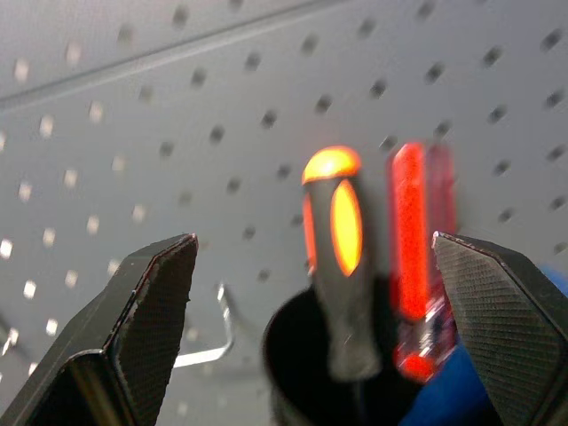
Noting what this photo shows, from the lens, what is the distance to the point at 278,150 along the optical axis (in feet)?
0.590

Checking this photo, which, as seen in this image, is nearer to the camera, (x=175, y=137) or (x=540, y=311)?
(x=540, y=311)

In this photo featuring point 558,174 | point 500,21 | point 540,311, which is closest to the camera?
point 540,311

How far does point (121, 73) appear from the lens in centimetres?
16.9

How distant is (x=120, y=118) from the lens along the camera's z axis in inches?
6.91

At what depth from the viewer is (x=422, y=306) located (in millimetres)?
154

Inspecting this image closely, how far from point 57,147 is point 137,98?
51 millimetres

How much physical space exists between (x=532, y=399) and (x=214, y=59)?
17.0cm

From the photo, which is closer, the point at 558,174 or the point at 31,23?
the point at 31,23

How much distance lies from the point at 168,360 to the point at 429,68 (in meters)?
0.167

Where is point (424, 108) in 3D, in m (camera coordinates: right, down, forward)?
(0.071, -0.052, 0.173)

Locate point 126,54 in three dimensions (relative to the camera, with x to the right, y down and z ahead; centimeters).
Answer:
(-7.5, -7.6, 16.6)

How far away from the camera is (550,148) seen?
7.15 inches

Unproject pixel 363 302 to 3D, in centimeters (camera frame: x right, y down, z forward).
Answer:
(3.4, 3.8, 14.8)

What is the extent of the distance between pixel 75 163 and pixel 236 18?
0.364 feet

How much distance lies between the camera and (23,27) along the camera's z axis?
162mm

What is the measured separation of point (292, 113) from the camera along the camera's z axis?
0.571 ft

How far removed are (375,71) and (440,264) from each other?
0.347 feet

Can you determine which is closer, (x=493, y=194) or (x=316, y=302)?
(x=316, y=302)

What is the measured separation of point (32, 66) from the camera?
16.7cm

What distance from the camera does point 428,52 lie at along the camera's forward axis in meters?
0.165

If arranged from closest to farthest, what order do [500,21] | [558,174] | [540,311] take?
1. [540,311]
2. [500,21]
3. [558,174]

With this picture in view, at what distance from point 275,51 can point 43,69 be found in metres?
0.113
